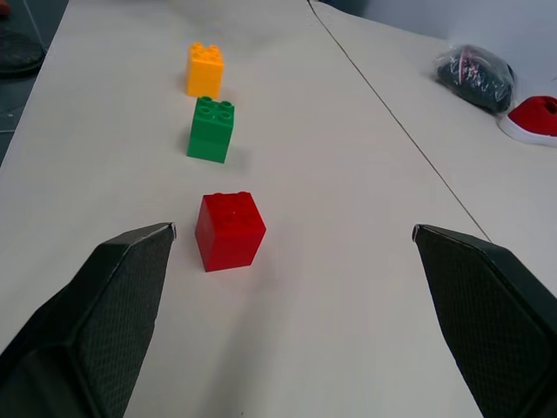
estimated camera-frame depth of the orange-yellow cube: 31.1 cm
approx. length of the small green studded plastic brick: 4.5 cm
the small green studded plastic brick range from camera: 25.6 cm
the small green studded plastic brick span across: 2.9 cm
